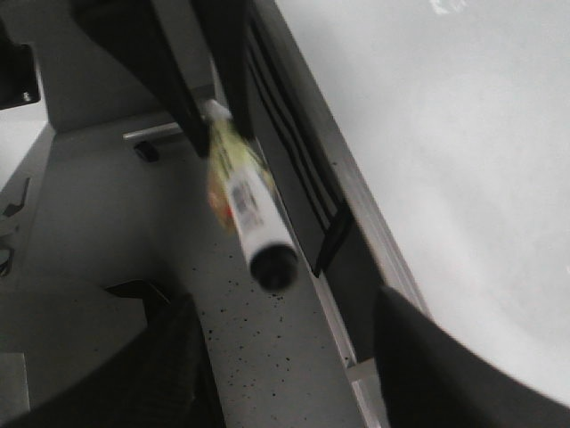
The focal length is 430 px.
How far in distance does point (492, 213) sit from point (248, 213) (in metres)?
0.175

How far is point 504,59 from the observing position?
259 millimetres

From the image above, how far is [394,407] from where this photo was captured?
0.327ft

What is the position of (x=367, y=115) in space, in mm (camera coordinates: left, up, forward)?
(-58, 66, 321)

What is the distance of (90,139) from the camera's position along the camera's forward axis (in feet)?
4.185

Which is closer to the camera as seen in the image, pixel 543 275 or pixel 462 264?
pixel 543 275

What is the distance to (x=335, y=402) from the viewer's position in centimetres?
100.6

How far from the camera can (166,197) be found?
1.213 meters

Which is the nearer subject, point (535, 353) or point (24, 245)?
point (535, 353)

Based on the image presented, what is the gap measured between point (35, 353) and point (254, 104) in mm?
444

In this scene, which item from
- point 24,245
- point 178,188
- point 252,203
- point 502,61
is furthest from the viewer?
point 178,188

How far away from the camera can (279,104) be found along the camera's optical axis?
1.843 feet

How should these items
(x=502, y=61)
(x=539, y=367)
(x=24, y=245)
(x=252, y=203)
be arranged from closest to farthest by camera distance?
(x=252, y=203) → (x=539, y=367) → (x=502, y=61) → (x=24, y=245)

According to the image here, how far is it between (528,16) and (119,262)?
3.550ft

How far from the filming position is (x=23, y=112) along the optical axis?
45.0cm

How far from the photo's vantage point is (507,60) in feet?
0.845

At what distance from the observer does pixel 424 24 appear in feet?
0.965

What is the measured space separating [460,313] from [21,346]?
0.499 meters

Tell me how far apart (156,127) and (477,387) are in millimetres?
1315

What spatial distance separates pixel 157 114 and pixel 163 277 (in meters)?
0.507

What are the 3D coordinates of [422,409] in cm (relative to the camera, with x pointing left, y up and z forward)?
(-2.5, -3.8, 8.3)

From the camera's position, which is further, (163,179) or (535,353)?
(163,179)

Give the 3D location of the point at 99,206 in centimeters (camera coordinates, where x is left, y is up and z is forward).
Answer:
(51.7, -0.4, 119.7)
